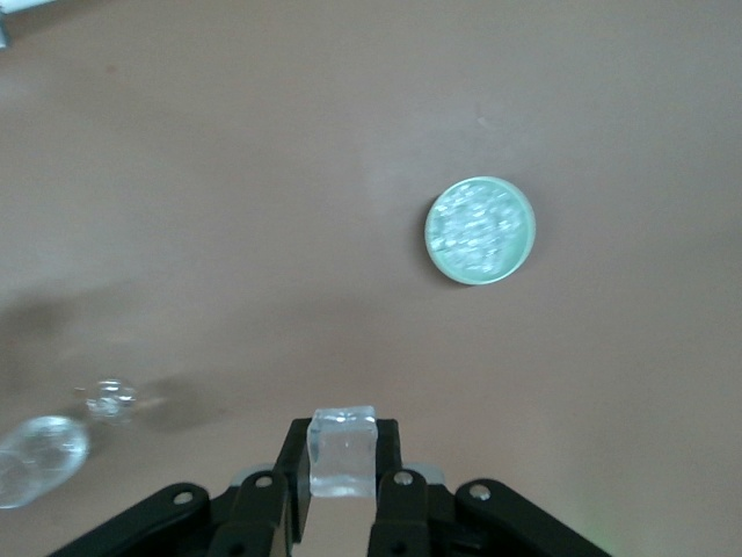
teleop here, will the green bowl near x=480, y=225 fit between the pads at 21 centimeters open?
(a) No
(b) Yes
b
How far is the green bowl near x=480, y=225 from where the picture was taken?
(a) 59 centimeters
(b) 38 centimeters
a
